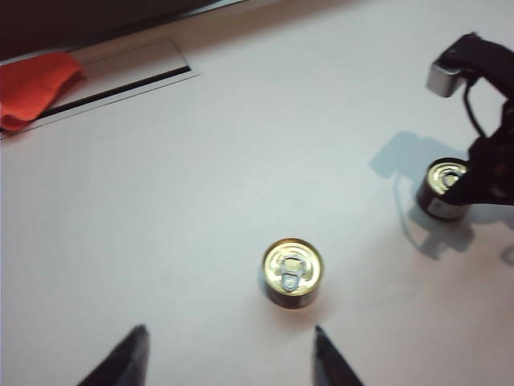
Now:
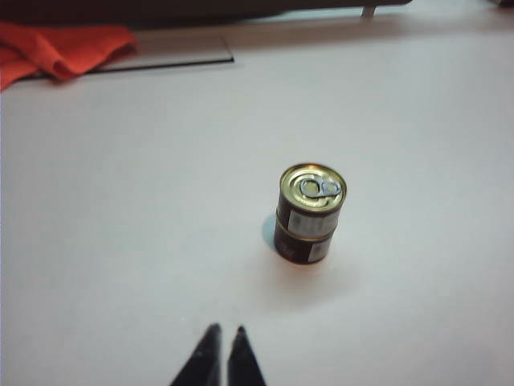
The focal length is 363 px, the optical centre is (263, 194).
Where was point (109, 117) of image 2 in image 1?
[74, 169]
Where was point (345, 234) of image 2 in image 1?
[332, 264]
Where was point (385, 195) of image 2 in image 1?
[365, 210]
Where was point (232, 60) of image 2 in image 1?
[187, 68]
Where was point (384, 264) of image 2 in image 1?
[372, 292]
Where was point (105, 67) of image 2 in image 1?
[57, 103]
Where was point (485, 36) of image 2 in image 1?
out of view
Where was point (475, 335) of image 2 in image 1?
[463, 354]
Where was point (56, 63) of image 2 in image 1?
[5, 117]
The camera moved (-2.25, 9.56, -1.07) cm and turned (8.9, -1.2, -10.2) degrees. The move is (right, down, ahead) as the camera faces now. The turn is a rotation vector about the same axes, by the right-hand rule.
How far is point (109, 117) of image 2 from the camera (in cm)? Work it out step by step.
Match in image 1: (74, 169)
Lens distortion: small
Corrected for the turn = (74, 169) rotated by (-8.9, 1.2, 10.2) degrees = (87, 193)
Parallax in y = 193 - 117 = 76 px
Pixels from centre = 193 - 194 = -1 px
Depth = (focal length * move down - pixels from centre * move ahead) / parallax = (363 * 9.56 - (-1) * (-1.07)) / 76 = (3470.28 - 1.07) / 76 = 3469.21 / 76 = 45.6 cm
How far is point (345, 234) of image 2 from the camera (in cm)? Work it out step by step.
Match in image 1: (332, 264)
Lens distortion: small
Corrected for the turn = (332, 264) rotated by (-8.9, 1.2, 10.2) degrees = (324, 338)
Parallax in y = 338 - 234 = 104 px
Pixels from centre = 338 - 194 = 144 px
Depth = (focal length * move down - pixels from centre * move ahead) / parallax = (363 * 9.56 - 144 * (-1.07)) / 104 = (3470.28 - (-154.08)) / 104 = 3624.36 / 104 = 34.8 cm
